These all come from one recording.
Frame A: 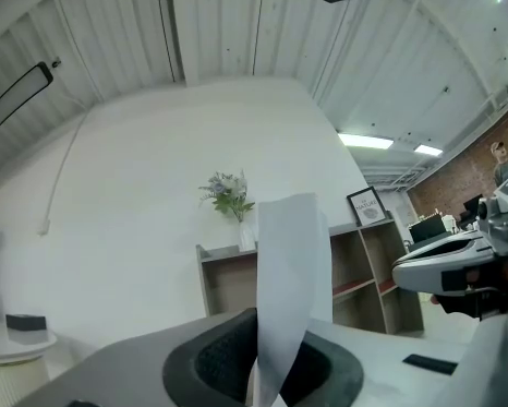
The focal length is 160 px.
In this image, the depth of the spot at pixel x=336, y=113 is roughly 2236 mm.
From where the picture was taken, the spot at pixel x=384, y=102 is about 2083 mm away.
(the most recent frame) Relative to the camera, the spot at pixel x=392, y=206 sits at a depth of 4475 mm.
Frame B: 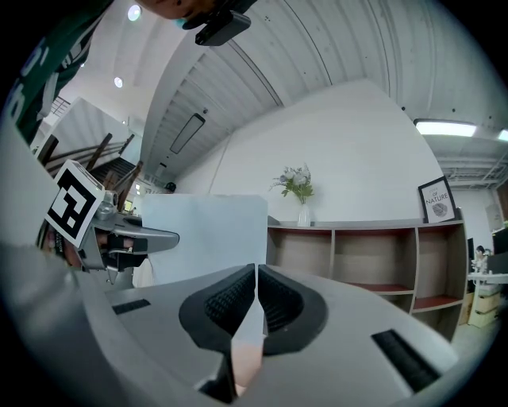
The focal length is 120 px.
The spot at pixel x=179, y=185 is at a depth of 2899 mm.
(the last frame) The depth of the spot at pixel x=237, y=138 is 1657 mm.
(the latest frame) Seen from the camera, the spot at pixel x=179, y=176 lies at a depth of 3442 mm.
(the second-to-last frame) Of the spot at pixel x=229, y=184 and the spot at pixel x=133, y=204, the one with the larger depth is the spot at pixel x=133, y=204.
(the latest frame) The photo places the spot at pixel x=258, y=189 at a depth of 975 mm.
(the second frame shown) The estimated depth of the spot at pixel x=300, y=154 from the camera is 842 mm.
